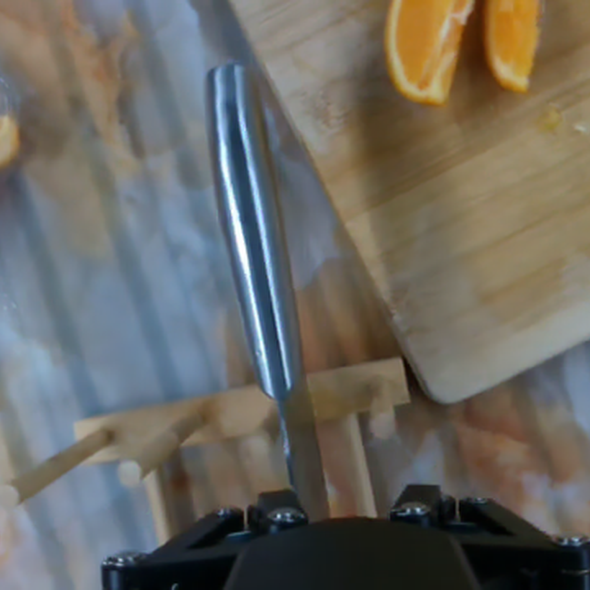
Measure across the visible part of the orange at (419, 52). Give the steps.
True size ≈ 3.1 cm
Opposite edges: (387, 52), (458, 52)
Apparent size = 458 - 387 = 71 px
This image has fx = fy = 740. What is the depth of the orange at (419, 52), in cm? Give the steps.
Distance from the camera = focal length * true size / apparent size = 740 * 3.1 / 71 = 32.3 cm
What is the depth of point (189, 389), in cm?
36.0
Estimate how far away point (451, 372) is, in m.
0.339
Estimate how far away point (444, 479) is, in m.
0.360
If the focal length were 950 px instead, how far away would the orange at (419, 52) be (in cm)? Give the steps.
Distance from the camera = focal length * true size / apparent size = 950 * 3.1 / 71 = 41.5 cm
